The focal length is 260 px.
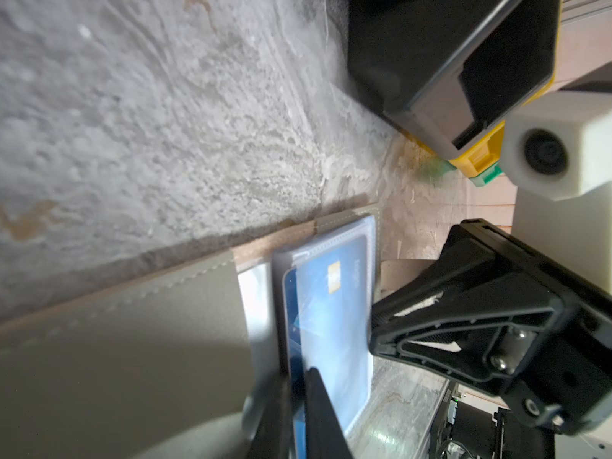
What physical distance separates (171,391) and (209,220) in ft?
0.14

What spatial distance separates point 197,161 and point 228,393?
0.06 metres

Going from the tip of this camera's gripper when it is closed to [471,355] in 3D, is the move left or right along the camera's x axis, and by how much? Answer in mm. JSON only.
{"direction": "right", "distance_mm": 93}

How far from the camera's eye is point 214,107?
7.3cm

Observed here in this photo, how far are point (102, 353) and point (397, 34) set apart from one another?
0.14 metres

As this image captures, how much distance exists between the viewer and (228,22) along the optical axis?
0.07m

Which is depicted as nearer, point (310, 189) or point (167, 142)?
point (167, 142)

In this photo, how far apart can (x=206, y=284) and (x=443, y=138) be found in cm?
15.2

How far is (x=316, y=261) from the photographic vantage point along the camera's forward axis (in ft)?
0.30

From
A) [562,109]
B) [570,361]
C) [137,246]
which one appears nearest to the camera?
[137,246]

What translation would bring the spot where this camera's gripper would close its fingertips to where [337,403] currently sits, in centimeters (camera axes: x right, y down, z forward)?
(1.8, 1.8, 1.9)

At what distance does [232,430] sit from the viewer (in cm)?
7.4

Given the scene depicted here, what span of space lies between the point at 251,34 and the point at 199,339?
0.282ft

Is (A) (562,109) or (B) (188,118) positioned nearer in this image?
(B) (188,118)

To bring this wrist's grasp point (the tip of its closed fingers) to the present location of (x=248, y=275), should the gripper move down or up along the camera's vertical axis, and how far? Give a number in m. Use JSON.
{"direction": "up", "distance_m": 0.040}

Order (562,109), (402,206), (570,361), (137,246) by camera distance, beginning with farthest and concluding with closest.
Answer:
(402,206) → (570,361) → (562,109) → (137,246)

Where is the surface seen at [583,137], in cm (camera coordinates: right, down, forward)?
(9.5, -3.0, 9.3)

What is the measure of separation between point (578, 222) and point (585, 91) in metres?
0.06

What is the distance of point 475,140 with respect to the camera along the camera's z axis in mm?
183

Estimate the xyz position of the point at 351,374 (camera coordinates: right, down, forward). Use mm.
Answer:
(21, 63, 119)

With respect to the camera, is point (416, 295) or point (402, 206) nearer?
point (416, 295)

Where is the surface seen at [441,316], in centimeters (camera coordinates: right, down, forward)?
(6.3, 3.8, 12.1)

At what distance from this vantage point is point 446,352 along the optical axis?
14.2cm

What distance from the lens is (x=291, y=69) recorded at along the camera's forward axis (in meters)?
0.10

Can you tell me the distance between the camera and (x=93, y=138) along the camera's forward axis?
5.2 cm

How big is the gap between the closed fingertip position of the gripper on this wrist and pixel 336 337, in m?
0.02

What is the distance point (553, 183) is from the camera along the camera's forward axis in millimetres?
109
